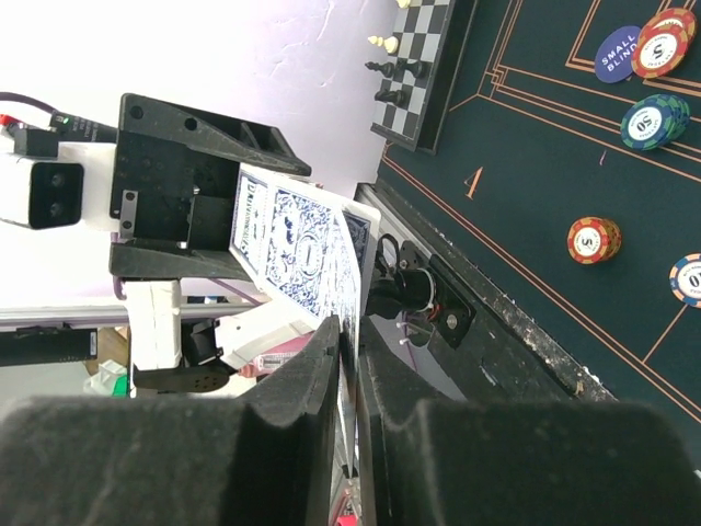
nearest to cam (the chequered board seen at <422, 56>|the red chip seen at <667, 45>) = The red chip
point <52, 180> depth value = 0.258 meters
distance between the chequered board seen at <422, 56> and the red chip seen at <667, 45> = 0.338 meters
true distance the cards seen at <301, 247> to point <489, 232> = 0.393 meters
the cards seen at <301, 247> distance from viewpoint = 0.206 meters
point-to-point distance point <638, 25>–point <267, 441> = 0.482 meters
